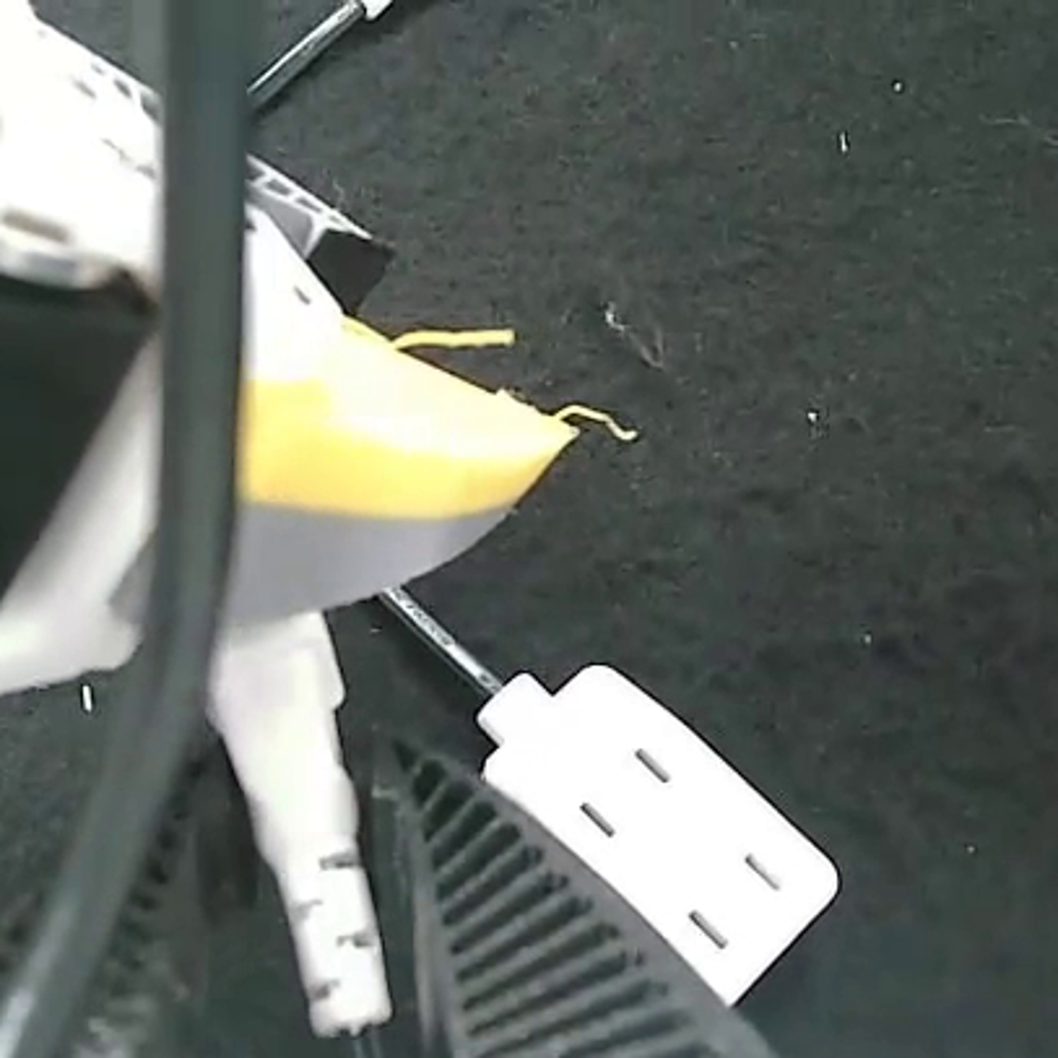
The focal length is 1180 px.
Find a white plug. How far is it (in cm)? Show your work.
Location: (635, 794)
Edge pixels: (511, 681), (790, 942)
Span in pixels = sqrt((790 - 511)^2 + (942 - 681)^2) = 382 px
Actual span: about 5.5 cm
Depth = focal length * actual span / span in pixels = 1180 * 5.5 / 382 = 17.0 cm
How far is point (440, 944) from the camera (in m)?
0.096
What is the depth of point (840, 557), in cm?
20.9
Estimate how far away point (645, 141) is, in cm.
24.4
